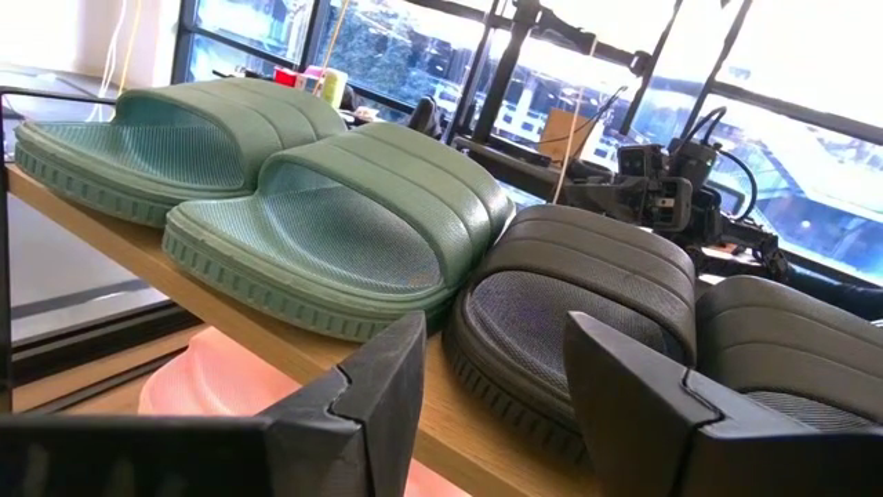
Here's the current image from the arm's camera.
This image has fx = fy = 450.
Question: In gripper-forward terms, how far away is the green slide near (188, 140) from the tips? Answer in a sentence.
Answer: Looking down the gripper's axis, the fingertips are behind the green slide near (188, 140) by 5.1 inches.

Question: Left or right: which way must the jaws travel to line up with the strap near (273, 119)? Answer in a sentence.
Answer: Relative to my fingers, the strap near (273, 119) is on my left.

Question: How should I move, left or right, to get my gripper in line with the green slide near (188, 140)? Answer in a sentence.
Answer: Relative to the end effector, the green slide near (188, 140) falls on the left.

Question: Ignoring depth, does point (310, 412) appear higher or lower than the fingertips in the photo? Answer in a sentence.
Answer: Point (310, 412) is lower in the photo.

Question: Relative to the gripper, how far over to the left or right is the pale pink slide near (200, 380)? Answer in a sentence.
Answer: The lateral move that lines the hand up with the pale pink slide near (200, 380) is 6.9 inches to the left.

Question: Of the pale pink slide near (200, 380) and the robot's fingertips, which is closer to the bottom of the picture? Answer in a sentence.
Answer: The pale pink slide near (200, 380) is closer to the bottom edge than the robot's fingertips.

